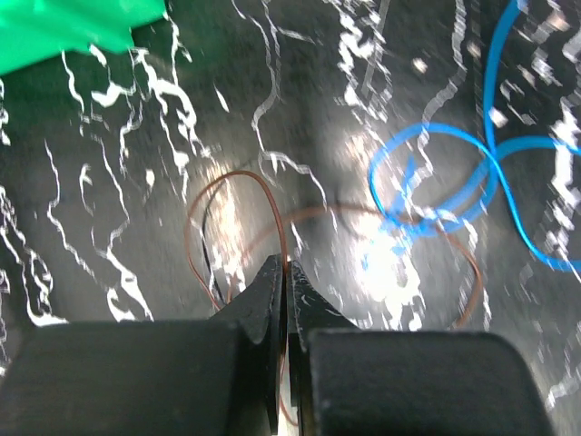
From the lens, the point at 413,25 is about 0.172 m away.
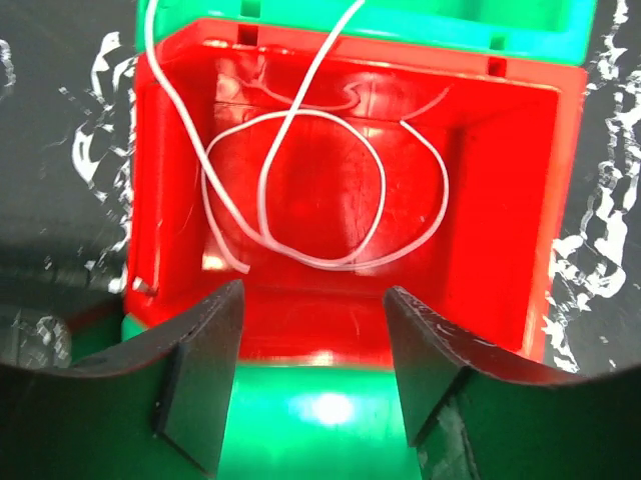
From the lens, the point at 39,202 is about 0.207 m away.
